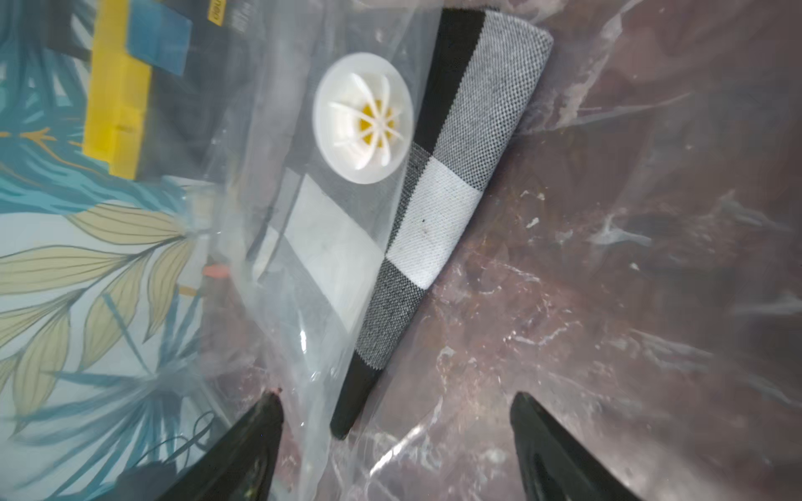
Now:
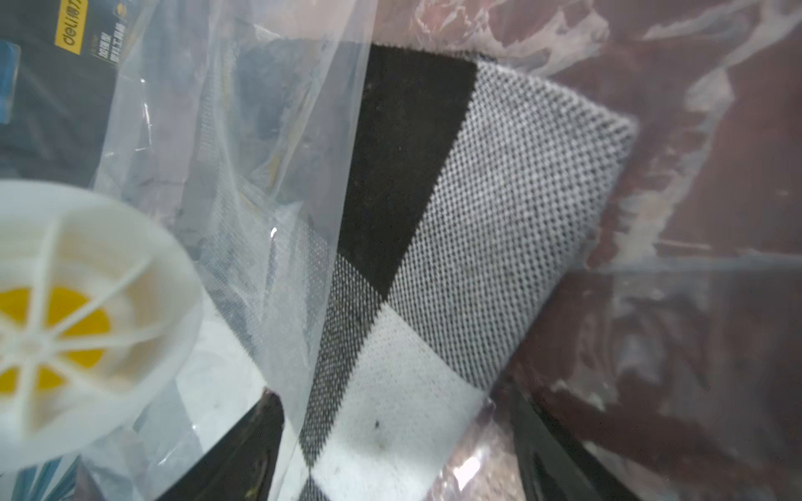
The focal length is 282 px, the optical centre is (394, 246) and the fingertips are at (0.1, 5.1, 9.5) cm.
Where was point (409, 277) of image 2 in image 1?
[444, 137]
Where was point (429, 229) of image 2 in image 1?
[455, 108]
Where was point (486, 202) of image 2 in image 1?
[484, 85]
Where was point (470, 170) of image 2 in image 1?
[478, 70]
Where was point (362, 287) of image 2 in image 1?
[420, 152]
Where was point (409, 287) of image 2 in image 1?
[444, 142]
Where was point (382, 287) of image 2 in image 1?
[430, 148]
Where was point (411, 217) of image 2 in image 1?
[447, 103]
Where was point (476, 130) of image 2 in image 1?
[482, 48]
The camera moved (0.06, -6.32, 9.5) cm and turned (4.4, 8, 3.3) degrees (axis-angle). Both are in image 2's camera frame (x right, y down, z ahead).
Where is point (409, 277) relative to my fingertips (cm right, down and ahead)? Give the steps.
Match in image 1: (444, 137)
Lens distortion: small, but non-square pixels can throw off triangulation
Depth by eye ≈ 11.6 cm
Right of the camera = (x - centre x) * depth / focal length = (409 - 394) * 11.6 / 282 = 0.6 cm
Down from the camera = (y - centre y) * depth / focal length = (277 - 246) * 11.6 / 282 = 1.3 cm
Offset = (right, down, depth) - fingertips = (0.6, 1.3, 11.6) - (0.1, 5.1, 9.5) = (0.5, -3.8, 2.1) cm
Between the fingers? no
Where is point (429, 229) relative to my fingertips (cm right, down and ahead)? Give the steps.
Match in image 1: (455, 108)
Lens distortion: small, but non-square pixels can throw off triangulation
Depth by eye ≈ 11.2 cm
Right of the camera = (x - centre x) * depth / focal length = (429 - 394) * 11.2 / 282 = 1.4 cm
Down from the camera = (y - centre y) * depth / focal length = (229 - 246) * 11.2 / 282 = -0.7 cm
Offset = (right, down, depth) - fingertips = (1.4, -0.7, 11.2) - (0.1, 5.1, 9.5) = (1.3, -5.8, 1.7) cm
Between the fingers? no
